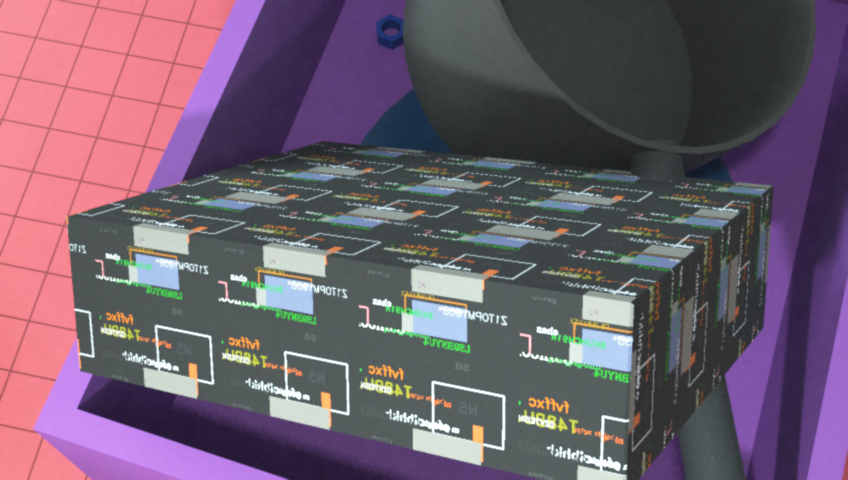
[request] How far apart are the box located at (433,300) and the nut located at (390,24) in real space, point to point (cm)? Roughly is fine. Format: JSON
[reply] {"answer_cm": 33}
[request] How far apart are pixel (610,153) and pixel (426,27) in real space, point to point (cm)? Roughly is fine. Format: JSON
[reply] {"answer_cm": 11}
[request] How far apart are pixel (438,180) and pixel (461,63) in real space, point to point (cm)? Roughly is fine. Format: JSON
[reply] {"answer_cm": 6}
